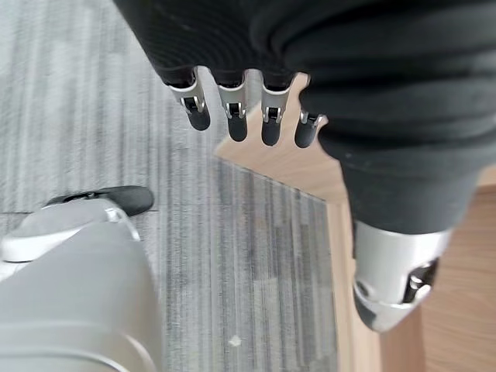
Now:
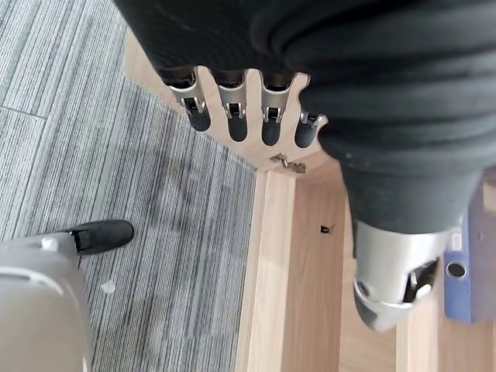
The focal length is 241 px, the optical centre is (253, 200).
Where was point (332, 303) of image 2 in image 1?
hidden
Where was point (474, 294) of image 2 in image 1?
out of view
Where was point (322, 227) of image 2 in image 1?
hidden
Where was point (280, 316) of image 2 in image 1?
[374, 334]
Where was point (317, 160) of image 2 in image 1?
hidden
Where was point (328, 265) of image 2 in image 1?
hidden
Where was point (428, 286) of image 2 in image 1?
on the gripper
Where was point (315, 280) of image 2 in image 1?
hidden
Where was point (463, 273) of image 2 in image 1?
out of view
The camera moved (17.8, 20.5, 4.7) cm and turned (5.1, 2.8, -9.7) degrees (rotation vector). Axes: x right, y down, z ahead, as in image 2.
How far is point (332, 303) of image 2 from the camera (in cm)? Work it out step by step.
Match in image 1: hidden, so can't triangulate
Depth ≈ 75.1 cm
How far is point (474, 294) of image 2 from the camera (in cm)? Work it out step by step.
Match in image 1: out of view, so can't triangulate
Depth ≈ 36.8 cm
